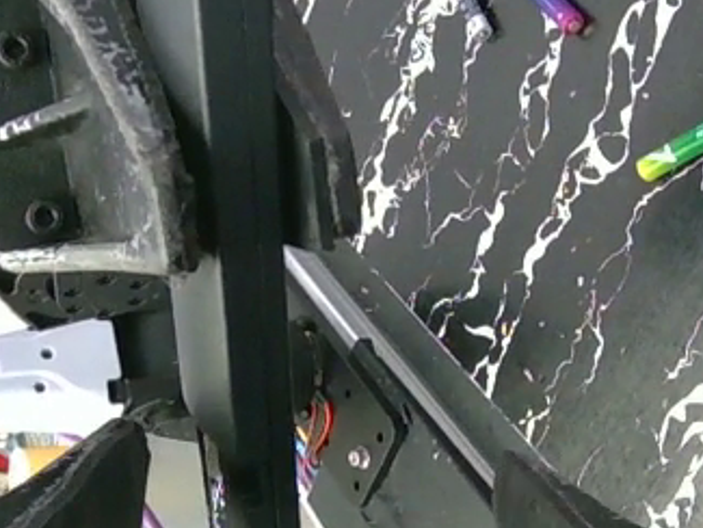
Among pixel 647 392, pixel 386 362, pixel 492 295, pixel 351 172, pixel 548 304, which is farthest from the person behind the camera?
pixel 386 362

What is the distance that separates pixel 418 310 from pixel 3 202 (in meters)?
0.345

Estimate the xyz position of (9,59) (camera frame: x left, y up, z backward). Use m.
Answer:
(0.061, 0.036, -0.154)

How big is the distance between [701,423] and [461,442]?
146 mm

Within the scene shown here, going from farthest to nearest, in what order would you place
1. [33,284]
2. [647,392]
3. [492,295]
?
[492,295] → [647,392] → [33,284]

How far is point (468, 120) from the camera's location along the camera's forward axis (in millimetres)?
458

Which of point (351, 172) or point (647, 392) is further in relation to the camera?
point (647, 392)

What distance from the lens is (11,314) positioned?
0.320 m

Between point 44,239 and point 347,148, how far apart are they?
0.264 ft

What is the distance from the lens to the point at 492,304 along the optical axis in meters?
0.437

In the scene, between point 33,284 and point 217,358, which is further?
point 33,284

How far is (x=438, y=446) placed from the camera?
461 millimetres

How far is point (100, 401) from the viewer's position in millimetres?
434

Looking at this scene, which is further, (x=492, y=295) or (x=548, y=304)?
(x=492, y=295)

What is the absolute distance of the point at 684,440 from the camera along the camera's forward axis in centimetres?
34.4

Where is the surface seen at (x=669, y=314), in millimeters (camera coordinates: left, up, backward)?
(-131, -21, -354)

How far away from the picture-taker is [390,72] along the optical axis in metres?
0.513

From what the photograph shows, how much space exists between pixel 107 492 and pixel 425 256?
372 millimetres

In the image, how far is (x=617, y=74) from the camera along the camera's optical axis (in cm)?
38.2

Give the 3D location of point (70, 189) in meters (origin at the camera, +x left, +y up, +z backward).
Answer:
(0.053, 0.014, -0.160)

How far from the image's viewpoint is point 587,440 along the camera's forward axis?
383 mm

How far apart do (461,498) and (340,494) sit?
110mm

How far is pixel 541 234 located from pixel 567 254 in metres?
0.019
